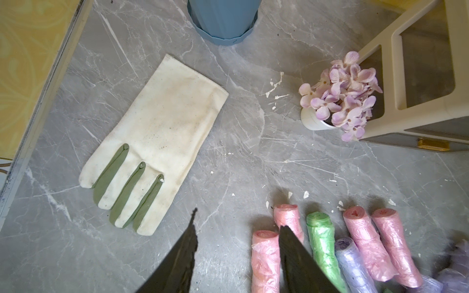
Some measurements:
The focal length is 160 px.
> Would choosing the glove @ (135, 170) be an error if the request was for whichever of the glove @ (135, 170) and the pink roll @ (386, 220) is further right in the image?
yes
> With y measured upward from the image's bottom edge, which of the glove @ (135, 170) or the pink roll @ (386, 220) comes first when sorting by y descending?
the glove
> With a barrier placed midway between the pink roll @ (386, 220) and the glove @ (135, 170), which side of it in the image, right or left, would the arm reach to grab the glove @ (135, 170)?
left
